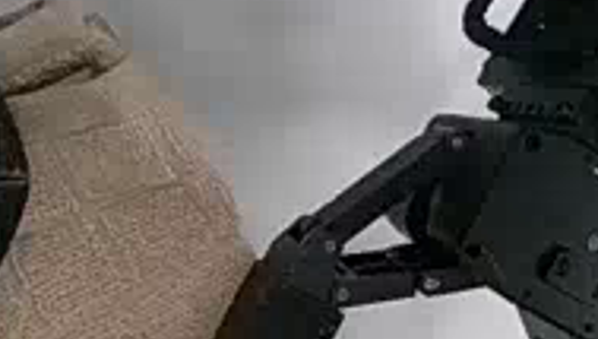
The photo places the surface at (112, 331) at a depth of 8.6 inches.
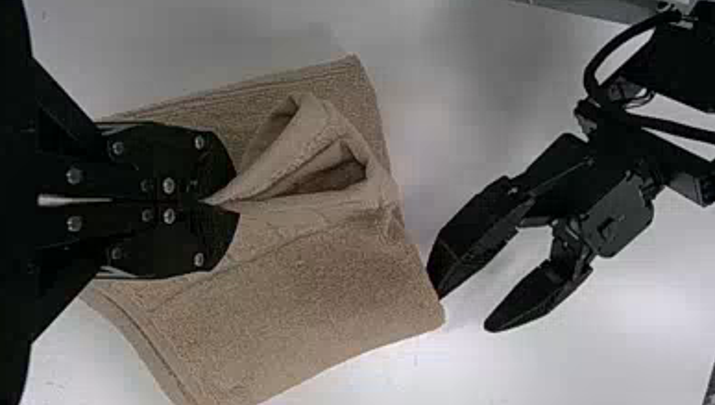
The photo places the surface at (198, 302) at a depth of 9.7 inches.
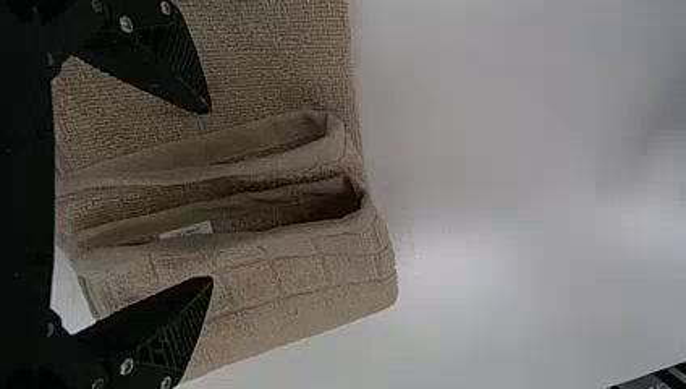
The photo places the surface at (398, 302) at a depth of 11.7 inches.
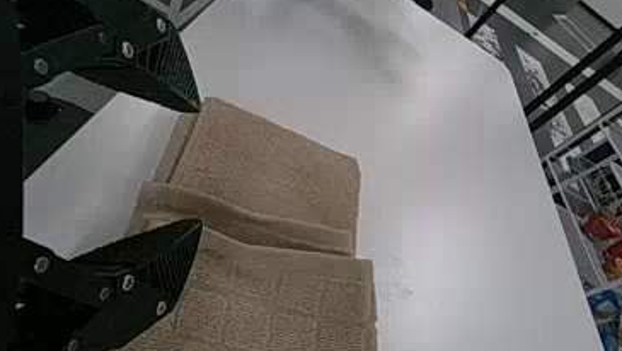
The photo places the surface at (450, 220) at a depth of 17.1 inches.
